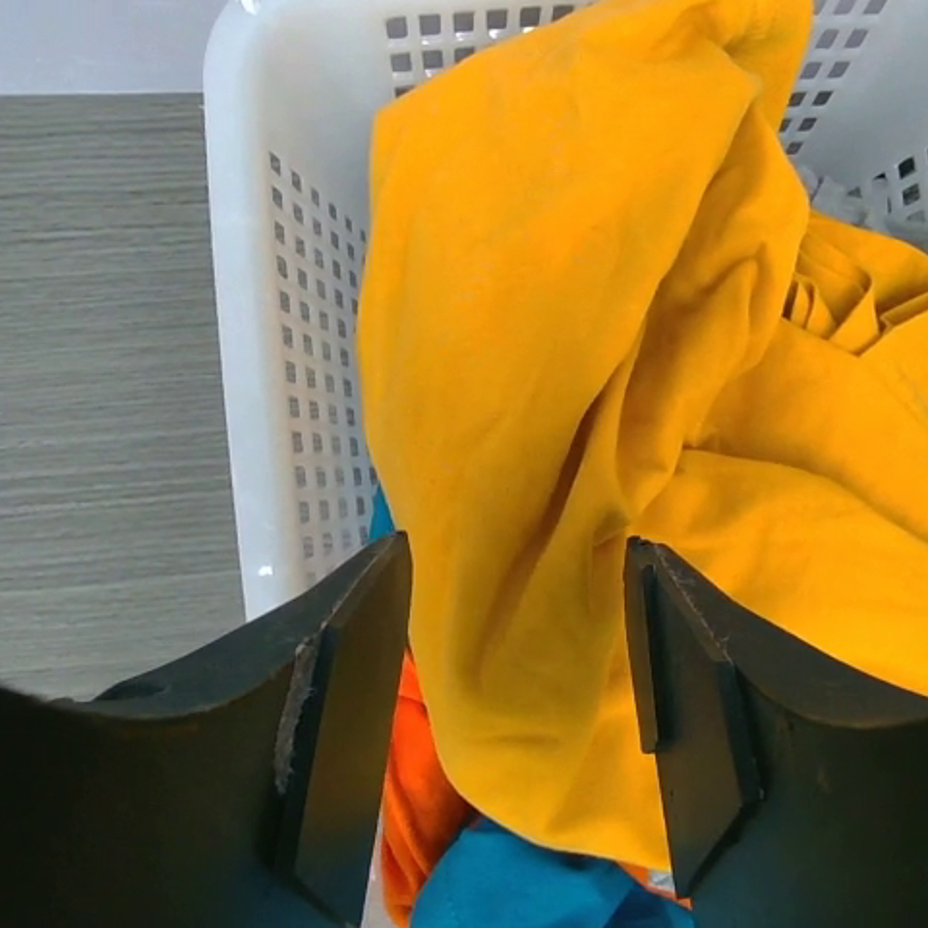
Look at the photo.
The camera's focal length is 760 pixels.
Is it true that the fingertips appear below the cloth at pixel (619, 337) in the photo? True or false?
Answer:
true
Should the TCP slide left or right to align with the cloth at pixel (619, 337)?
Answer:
right
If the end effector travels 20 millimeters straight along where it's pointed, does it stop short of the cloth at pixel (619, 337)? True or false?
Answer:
true
